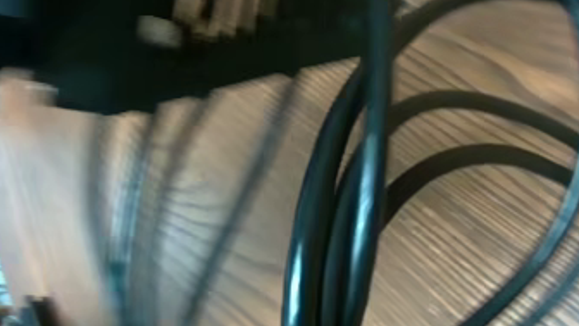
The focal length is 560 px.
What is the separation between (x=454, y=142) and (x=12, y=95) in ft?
2.143

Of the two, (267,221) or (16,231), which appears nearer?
(267,221)

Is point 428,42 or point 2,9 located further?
point 428,42

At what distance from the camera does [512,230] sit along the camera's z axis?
244mm

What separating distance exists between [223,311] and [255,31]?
10.13 inches

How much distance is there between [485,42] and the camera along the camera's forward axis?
28.3 centimetres

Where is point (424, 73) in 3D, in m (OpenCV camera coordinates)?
(0.073, -0.048, 0.303)

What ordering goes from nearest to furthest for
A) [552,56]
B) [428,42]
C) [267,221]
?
[552,56] → [428,42] → [267,221]

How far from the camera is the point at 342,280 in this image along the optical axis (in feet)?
0.295

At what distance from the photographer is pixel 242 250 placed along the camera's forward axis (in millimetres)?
362

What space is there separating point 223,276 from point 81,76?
26.4cm

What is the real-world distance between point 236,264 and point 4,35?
0.272 meters

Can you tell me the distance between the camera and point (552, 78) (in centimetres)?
25.3

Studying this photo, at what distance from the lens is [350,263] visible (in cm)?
9.1

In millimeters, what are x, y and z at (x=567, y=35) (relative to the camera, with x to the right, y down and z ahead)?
(127, -58, 254)

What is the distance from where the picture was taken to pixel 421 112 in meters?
0.297

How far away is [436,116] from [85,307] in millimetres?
348

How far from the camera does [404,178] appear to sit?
292 millimetres

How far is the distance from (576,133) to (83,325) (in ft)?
1.342

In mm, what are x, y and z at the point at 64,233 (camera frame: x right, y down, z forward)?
(-215, 69, 541)

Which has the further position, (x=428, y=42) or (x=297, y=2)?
(x=428, y=42)

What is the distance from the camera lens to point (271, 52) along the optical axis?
5.53 inches

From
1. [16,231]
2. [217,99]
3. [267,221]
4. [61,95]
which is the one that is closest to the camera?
[61,95]
